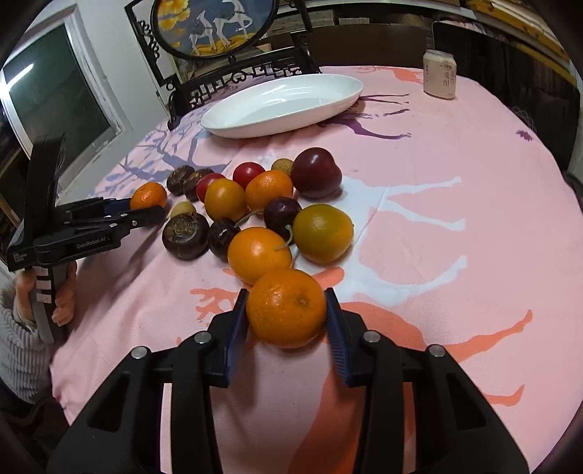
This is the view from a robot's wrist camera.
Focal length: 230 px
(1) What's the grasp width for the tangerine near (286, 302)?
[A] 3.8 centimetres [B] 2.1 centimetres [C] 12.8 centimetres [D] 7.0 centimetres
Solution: [A]
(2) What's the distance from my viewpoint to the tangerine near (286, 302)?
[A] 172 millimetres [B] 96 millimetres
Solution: [B]
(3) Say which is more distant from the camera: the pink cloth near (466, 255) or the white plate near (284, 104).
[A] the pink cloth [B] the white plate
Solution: [B]
